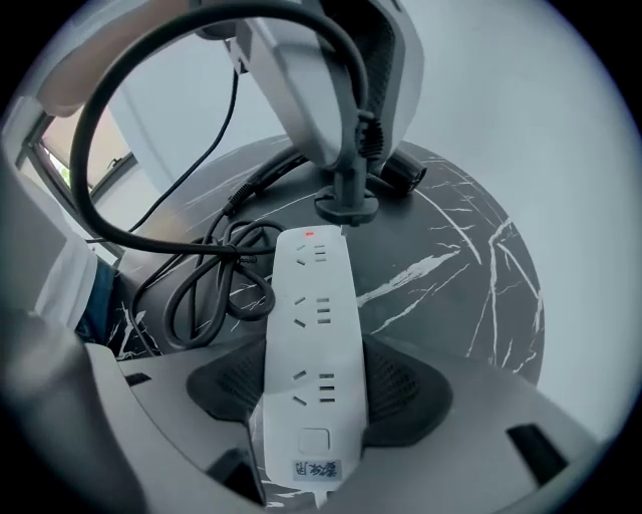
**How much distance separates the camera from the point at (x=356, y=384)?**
6.6 cm.

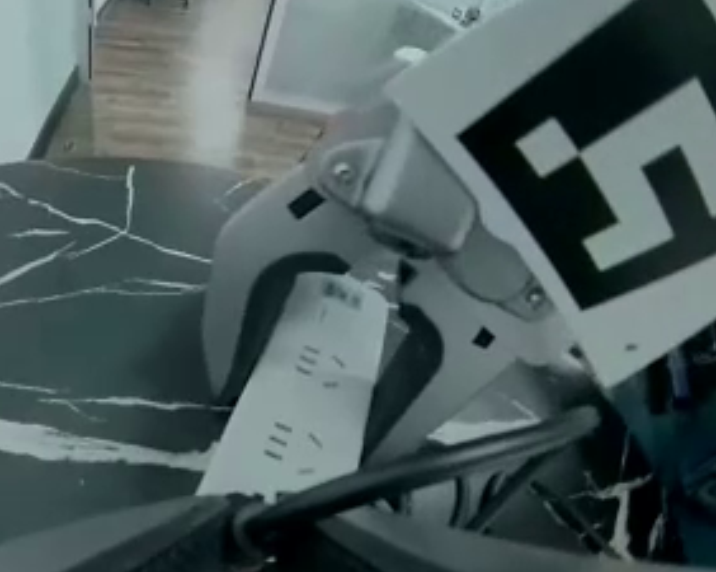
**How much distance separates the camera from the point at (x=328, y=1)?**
172.2 cm.

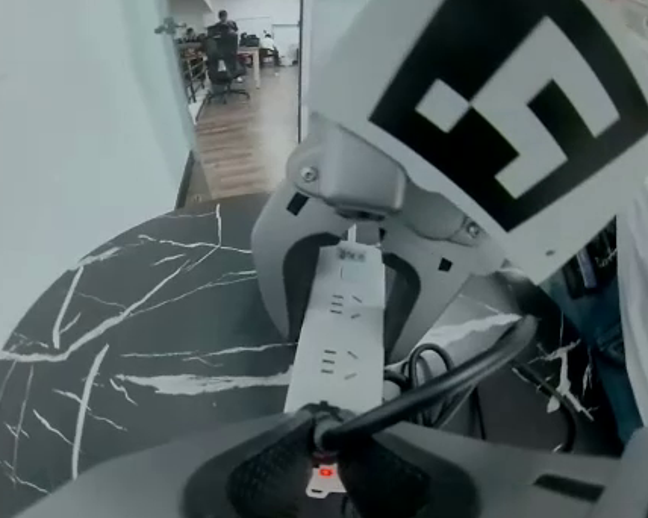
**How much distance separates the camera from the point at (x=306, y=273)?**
15.0 cm.

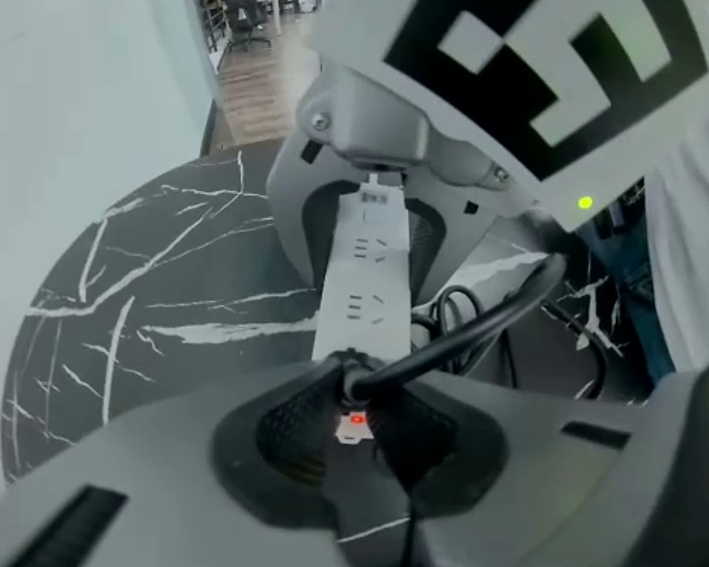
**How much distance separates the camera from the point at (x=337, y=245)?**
15.2 cm.

